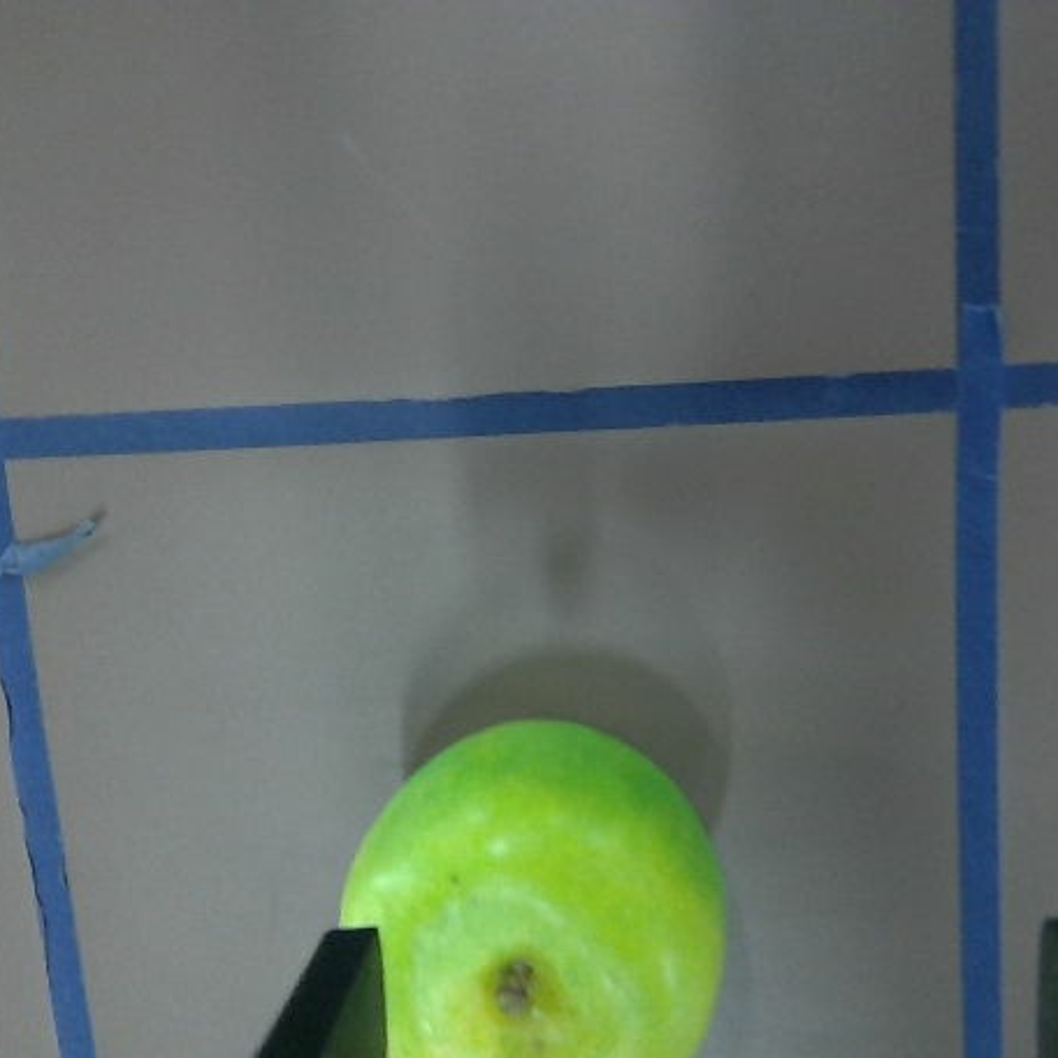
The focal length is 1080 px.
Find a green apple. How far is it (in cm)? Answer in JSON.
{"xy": [534, 882], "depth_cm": 20.9}
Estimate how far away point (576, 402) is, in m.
0.249
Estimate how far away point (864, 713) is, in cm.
25.8
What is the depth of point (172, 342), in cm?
25.2
